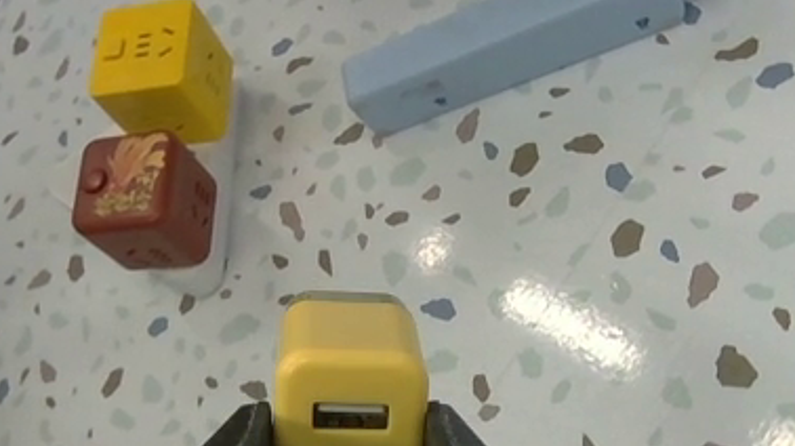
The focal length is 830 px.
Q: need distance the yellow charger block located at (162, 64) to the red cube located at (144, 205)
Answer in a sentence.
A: A string stretched from the yellow charger block located at (162, 64) to the red cube located at (144, 205) would measure 3.4 inches.
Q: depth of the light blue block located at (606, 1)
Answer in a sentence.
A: The distance between the lens and the light blue block located at (606, 1) is 15.4 inches.
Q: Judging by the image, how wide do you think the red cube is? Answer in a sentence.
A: From the image, the width of the red cube is estimated at 2.9 inches.
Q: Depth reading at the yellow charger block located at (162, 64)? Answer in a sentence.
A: The camera is separated from the yellow charger block located at (162, 64) by 17.6 inches.
